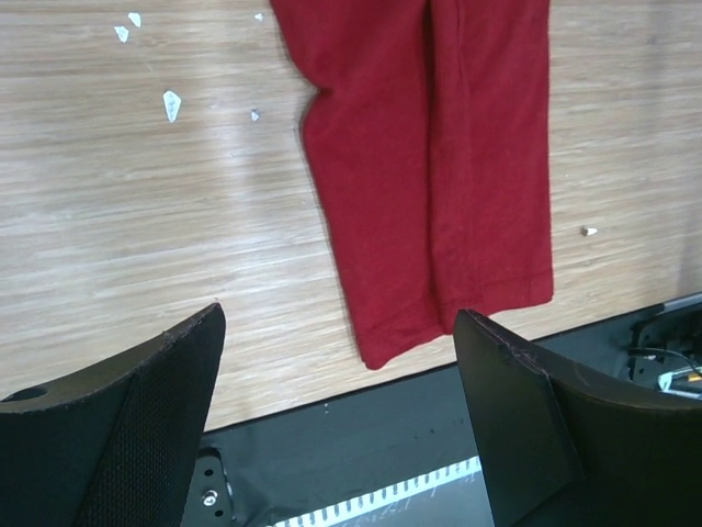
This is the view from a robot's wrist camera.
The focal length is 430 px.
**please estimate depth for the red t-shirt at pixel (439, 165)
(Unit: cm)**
Estimated at 30.6 cm.

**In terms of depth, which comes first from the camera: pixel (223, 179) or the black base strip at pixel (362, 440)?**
Pixel (223, 179) is closer.

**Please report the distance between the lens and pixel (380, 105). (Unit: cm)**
28.1 cm.

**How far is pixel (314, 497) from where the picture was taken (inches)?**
14.2 in or so.

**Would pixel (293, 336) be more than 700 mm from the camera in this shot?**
No

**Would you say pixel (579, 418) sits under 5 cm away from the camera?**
No

